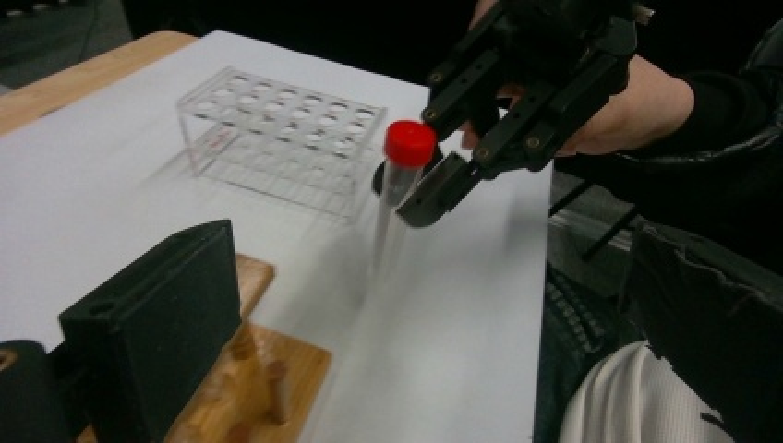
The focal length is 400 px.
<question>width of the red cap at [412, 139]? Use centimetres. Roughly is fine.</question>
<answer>2 centimetres</answer>
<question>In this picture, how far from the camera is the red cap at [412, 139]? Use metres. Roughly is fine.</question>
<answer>0.17 metres</answer>
